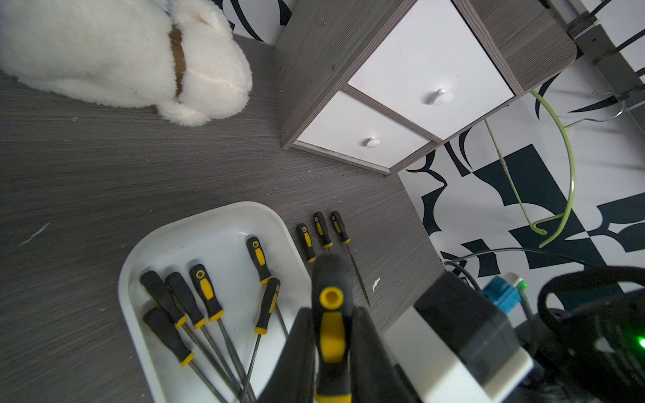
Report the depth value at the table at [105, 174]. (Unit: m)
0.251 metres

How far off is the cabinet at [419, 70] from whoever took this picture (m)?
0.321 metres

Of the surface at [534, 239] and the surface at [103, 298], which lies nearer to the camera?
the surface at [103, 298]

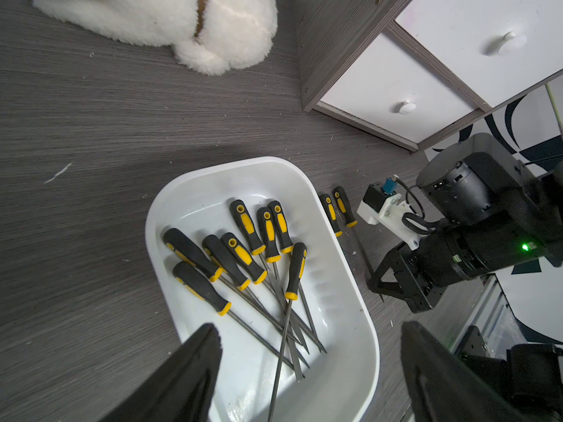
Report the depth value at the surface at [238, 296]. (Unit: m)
0.250 metres

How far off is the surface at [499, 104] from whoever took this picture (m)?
0.385 metres

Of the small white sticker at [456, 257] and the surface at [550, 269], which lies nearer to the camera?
the small white sticker at [456, 257]

